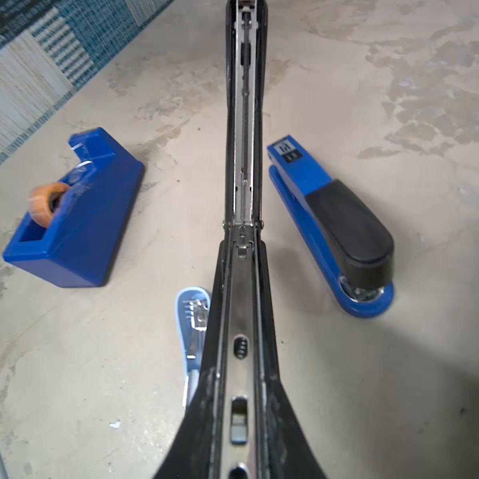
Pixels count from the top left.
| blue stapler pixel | (327,220) |
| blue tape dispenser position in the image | (76,216) |
